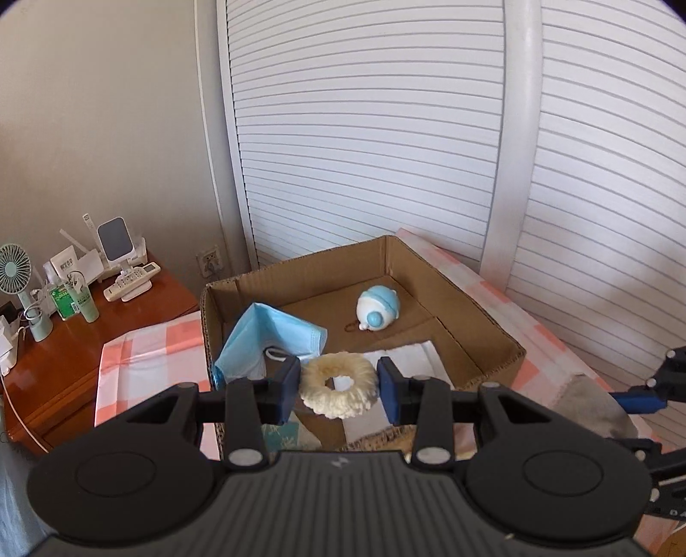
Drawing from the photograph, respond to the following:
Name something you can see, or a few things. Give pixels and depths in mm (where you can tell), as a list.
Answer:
- wooden nightstand [86,343]: 448 mm
- cardboard box [472,309]: 299 mm
- cream fluffy ring [339,390]
- white cloth [407,358]: 314 mm
- blue face mask [275,339]: 326 mm

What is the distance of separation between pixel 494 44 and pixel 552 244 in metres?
0.299

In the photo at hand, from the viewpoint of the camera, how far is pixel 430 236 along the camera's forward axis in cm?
56.6

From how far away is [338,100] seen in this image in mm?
546

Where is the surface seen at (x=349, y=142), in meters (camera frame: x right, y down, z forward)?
(0.018, -0.285, 0.582)

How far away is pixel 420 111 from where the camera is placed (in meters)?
0.454

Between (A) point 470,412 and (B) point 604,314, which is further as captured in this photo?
(B) point 604,314

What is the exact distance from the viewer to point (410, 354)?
317 millimetres

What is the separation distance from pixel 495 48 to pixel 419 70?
13.5 centimetres

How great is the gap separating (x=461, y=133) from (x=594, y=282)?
11.78 inches

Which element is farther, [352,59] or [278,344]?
[352,59]

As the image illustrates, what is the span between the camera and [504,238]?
1.399 feet

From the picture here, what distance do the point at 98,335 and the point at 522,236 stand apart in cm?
73.6

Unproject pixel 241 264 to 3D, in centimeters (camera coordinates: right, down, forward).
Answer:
(-34.6, -8.3, 108.1)

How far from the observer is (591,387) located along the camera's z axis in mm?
149

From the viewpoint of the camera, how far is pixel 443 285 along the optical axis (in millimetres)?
341

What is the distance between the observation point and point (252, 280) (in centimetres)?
37.7

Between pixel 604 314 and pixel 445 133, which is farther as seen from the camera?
pixel 445 133
